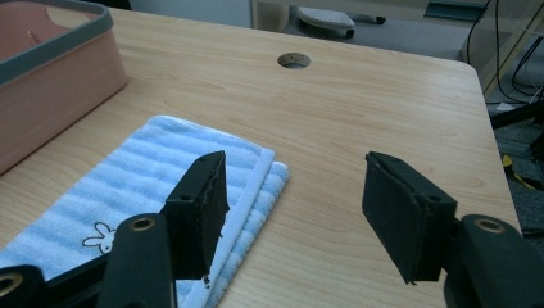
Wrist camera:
Which one is more in the foreground, the point at [239, 39] or the point at [330, 108]?
the point at [330, 108]
What's the spatial distance between the point at [203, 168] and the point at [330, 108] in mm?
263 mm
Of the point at [203, 168] and the point at [273, 265], which has the smaller depth?
the point at [203, 168]
